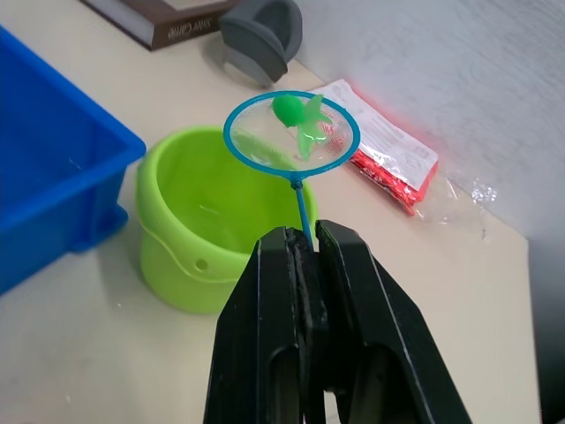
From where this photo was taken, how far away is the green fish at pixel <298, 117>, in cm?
20.1cm

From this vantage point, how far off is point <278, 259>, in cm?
7.1cm

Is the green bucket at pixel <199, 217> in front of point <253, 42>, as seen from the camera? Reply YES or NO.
YES

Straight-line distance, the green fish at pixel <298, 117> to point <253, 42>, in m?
0.298m

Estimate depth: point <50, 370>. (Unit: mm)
193mm

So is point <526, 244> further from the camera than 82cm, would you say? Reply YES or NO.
NO

